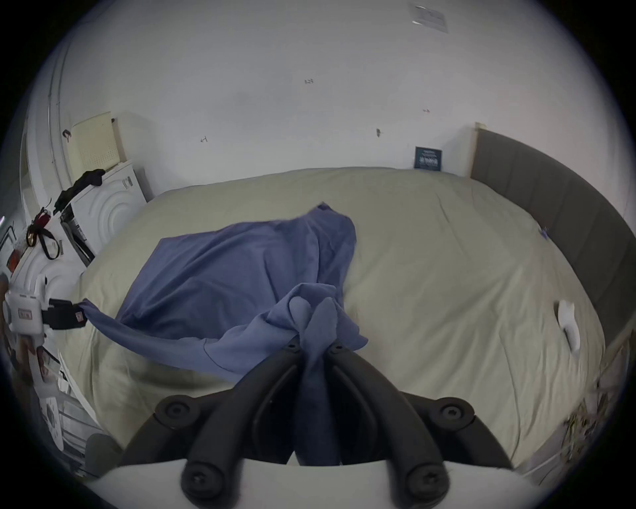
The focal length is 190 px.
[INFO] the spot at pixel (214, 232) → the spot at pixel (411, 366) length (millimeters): 526
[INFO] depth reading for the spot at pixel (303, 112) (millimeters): 762
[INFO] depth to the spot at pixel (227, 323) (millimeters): 260
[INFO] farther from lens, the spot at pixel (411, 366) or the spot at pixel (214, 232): spot at pixel (214, 232)
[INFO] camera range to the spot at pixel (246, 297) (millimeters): 294
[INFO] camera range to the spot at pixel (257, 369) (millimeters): 72
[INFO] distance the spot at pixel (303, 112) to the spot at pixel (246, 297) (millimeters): 910
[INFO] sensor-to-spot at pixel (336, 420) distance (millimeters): 72
